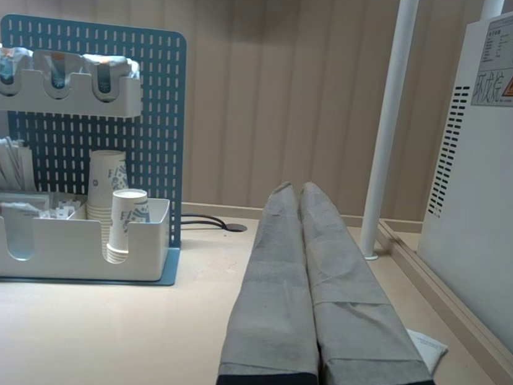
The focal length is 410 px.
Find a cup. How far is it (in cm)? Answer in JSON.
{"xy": [129, 207], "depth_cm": 61.8}
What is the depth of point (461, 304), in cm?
63.3
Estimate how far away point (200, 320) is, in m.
0.57
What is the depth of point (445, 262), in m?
0.71
